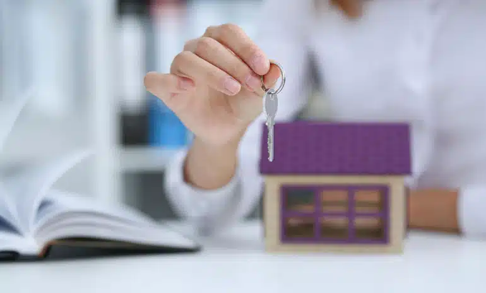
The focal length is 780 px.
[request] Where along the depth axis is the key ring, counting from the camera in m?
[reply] 0.602
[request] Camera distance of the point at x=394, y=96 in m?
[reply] 0.876
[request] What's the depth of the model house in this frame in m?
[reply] 0.680
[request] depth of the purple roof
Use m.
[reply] 0.680
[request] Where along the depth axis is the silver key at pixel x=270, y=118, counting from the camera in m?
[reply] 0.588
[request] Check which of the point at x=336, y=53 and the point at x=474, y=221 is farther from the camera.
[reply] point at x=336, y=53
